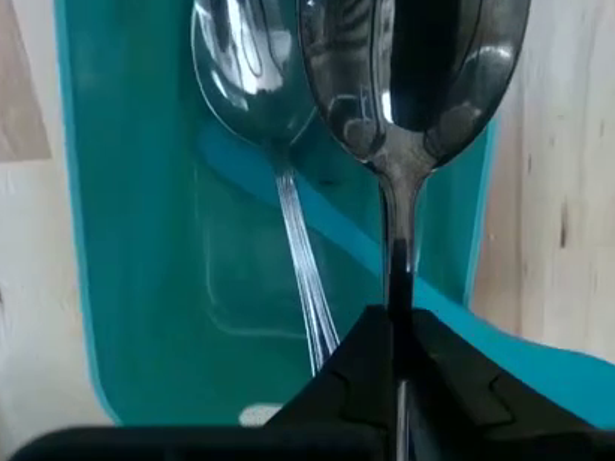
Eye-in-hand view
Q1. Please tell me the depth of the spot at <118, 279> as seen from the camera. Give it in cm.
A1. 13.8 cm.

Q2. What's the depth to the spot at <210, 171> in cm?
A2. 17.3 cm.

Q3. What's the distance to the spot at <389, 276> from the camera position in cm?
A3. 10.3 cm.

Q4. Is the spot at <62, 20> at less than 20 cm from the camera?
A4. Yes.

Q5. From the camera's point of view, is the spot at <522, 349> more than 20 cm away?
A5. No.

